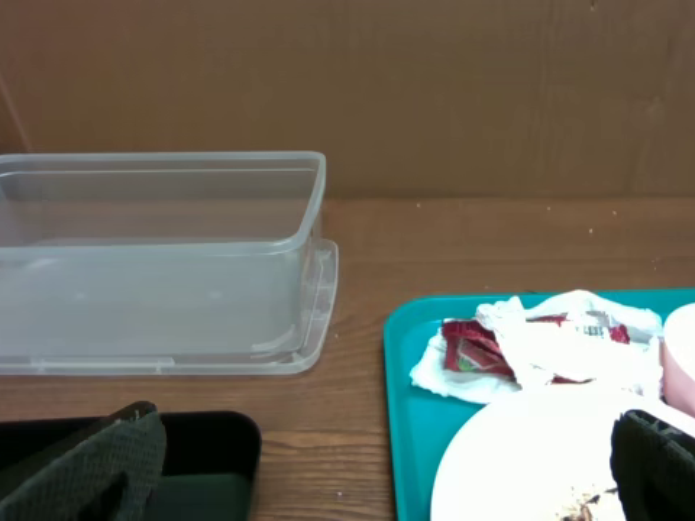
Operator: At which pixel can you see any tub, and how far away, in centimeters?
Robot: (129,261), 31.2 cm
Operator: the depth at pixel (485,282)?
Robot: around 43.2 cm
